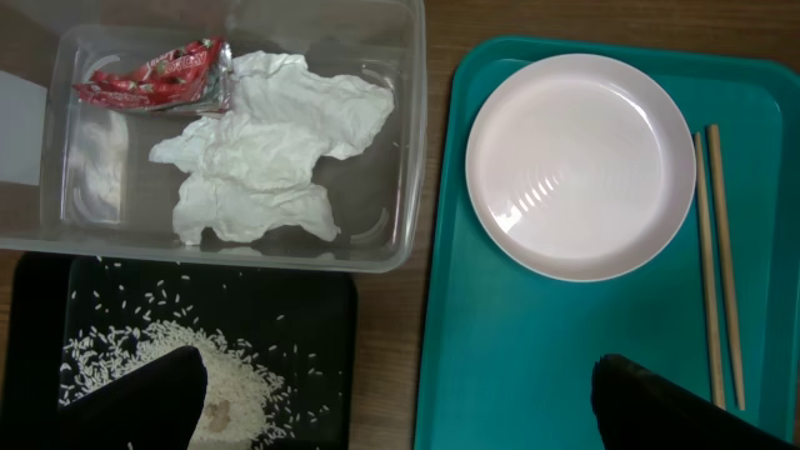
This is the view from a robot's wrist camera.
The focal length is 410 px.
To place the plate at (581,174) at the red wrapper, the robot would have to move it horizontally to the left in the image.
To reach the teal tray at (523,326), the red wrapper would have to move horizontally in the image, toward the right.
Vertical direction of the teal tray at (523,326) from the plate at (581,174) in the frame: down
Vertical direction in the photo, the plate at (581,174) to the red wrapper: up.
